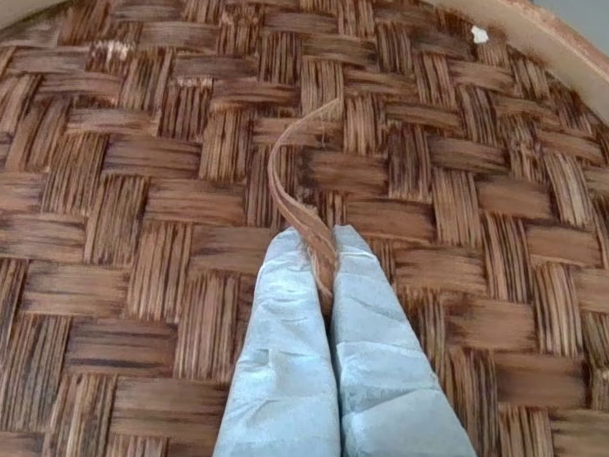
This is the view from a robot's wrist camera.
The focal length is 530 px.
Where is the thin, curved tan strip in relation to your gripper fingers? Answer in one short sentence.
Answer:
The strip is between the tips of your two fingers.
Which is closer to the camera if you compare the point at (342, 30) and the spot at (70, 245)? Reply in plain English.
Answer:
Of the point at (342, 30) and the spot at (70, 245), the camera is closer to the spot at (70, 245).
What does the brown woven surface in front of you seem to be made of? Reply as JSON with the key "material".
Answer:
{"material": "bamboo"}
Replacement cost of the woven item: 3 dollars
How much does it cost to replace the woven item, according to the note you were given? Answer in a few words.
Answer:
3 dollars
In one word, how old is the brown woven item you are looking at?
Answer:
Unknown
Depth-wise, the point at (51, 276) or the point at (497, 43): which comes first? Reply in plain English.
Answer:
Comparing the point at (51, 276) with the point at (497, 43), the nearer to the camera is the point at (51, 276).
